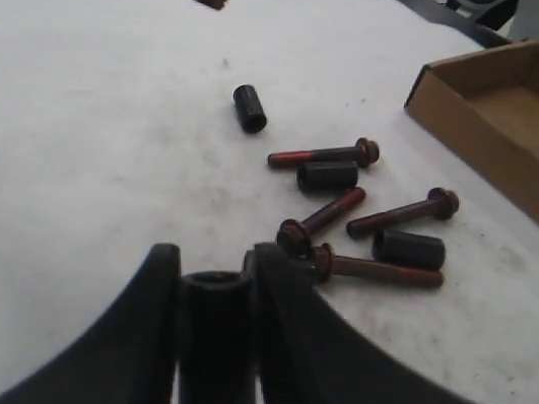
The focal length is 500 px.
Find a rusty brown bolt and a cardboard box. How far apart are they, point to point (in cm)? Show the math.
Rusty brown bolt: pixel (363, 151), depth: about 33.4 cm
Cardboard box: pixel (474, 118), depth: about 34.7 cm
Difference in the image plane: about 8.3 cm
Depth difference = 34.7 - 33.4 = 1.3 cm
Straight-line distance = sqrt(difference in the image plane^2 + depth difference^2) = sqrt(8.3^2 + 1.3^2) = 8.4 cm
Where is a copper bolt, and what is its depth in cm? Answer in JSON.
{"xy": [441, 205], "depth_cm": 31.0}
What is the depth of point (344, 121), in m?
0.38
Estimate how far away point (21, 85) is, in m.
0.35
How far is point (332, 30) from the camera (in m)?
0.49
